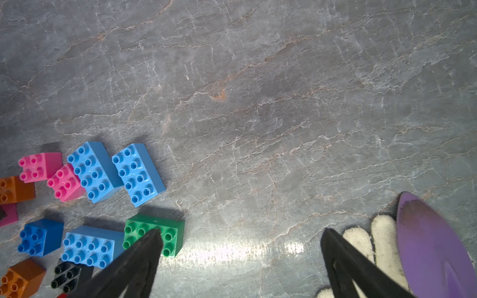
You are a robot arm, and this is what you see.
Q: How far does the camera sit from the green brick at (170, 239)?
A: About 186 millimetres
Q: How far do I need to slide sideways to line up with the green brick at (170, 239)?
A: Left by 78 millimetres
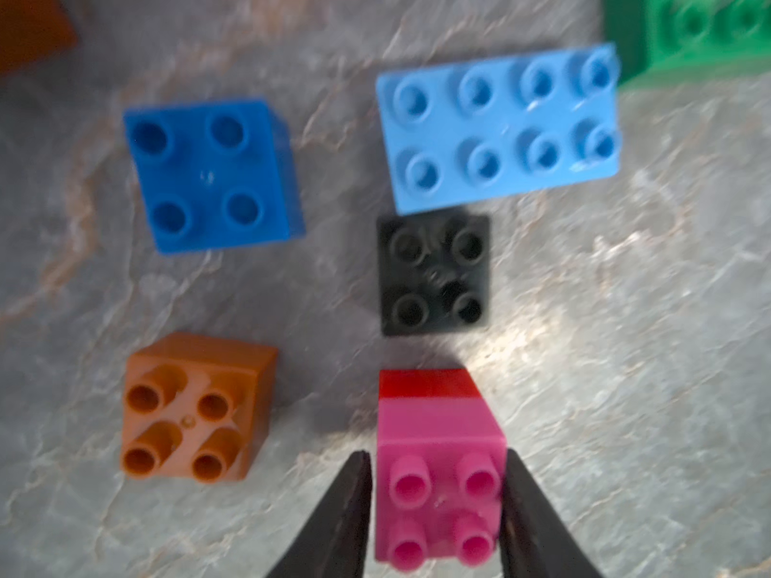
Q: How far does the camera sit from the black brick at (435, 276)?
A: About 90 millimetres
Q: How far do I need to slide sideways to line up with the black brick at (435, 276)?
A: Right by 3 millimetres
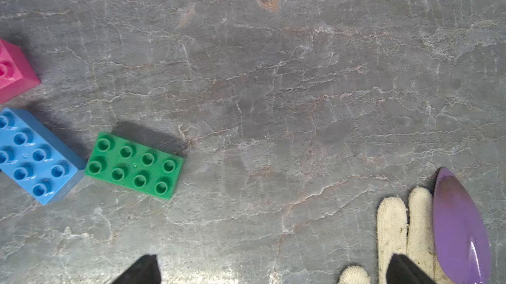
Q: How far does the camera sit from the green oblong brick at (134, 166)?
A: About 191 millimetres
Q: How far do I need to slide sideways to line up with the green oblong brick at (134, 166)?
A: Left by 105 millimetres
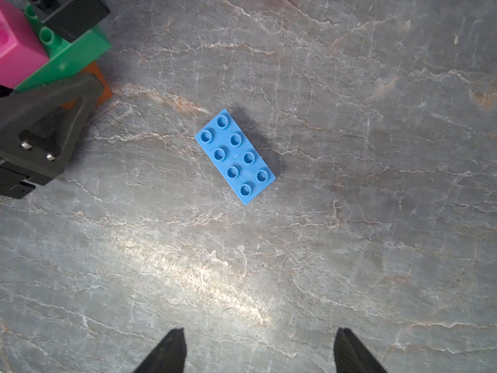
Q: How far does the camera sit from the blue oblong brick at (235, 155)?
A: About 184 millimetres
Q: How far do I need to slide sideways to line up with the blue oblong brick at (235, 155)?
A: Left by 18 millimetres
